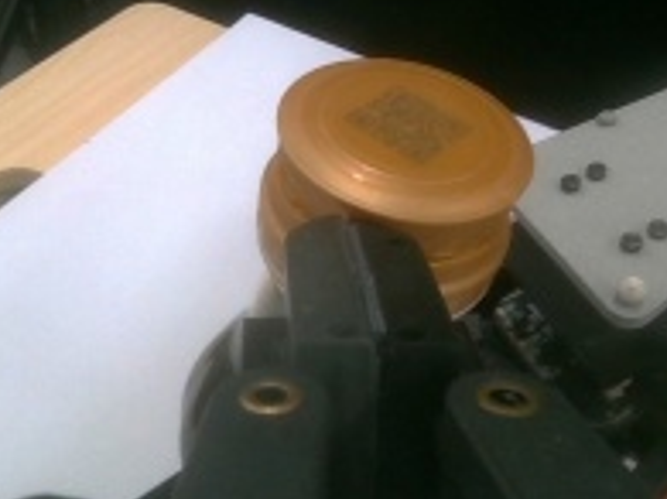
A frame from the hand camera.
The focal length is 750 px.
Question: Distance between pixel (531, 261) and pixel (518, 473) please
Give it in cm. No need to be exact. Digits only.
Answer: 12

Question: Estimate the camera's range to pixel (518, 473). Give it in cm. No need to be exact. Digits only.
Answer: 6

Question: From the camera, how far is pixel (42, 353) in cm? No need to be exact. Digits only.
Answer: 35

